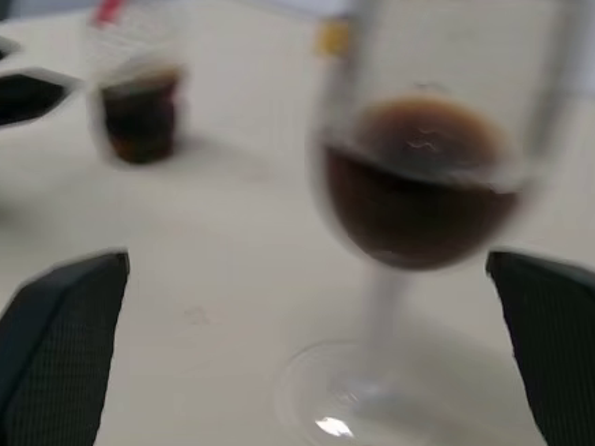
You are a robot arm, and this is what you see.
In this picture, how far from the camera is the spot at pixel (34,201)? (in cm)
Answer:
35.0 centimeters
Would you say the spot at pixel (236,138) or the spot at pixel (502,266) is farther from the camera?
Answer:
The spot at pixel (236,138)
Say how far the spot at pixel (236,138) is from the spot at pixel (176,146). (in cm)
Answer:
5.3 centimeters
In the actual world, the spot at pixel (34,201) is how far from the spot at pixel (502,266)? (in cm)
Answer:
32.7 centimeters
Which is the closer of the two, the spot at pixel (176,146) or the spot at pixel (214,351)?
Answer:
The spot at pixel (214,351)
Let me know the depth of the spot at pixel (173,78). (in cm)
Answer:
38.5 centimeters
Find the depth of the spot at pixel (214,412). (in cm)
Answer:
24.2 centimeters
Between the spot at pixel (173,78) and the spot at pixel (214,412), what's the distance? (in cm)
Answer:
24.2 centimeters
